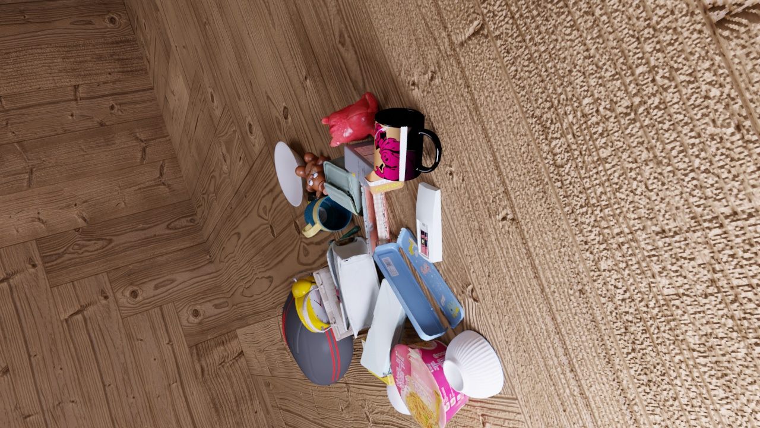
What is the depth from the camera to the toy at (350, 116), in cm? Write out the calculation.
Edge pixels: (331, 135), (378, 107)
Actual size across the line of sight ≈ 10.3 cm
Size in the image = √((378 - 331)² + (135 - 107)²) = 55 px
Focal length ≈ 540 px
Distance = focal length · actual size / size in the image = 540 · 10.3 / 55 = 101.1 cm
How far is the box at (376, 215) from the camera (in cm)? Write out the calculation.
Edge pixels: (366, 186), (372, 251)
Actual size across the line of sight ≈ 13.2 cm
Size in the image = √((372 - 366)² + (251 - 186)²) = 65 px
Distance = focal length · actual size / size in the image = 540 · 13.2 / 65 = 109.7 cm
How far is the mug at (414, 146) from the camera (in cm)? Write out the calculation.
Edge pixels: (407, 108), (407, 180)
Actual size across the line of sight ≈ 12.0 cm
Size in the image = 180 - 108 = 72 px
Distance = focal length · actual size / size in the image = 540 · 12.0 / 72 = 90.0 cm
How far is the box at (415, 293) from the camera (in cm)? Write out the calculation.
Edge pixels: (382, 244), (442, 334)
Actual size across the line of sight ≈ 20.1 cm
Size in the image = √((442 - 382)² + (334 - 244)²) = 108 px
Distance = focal length · actual size / size in the image = 540 · 20.1 / 108 = 100.5 cm
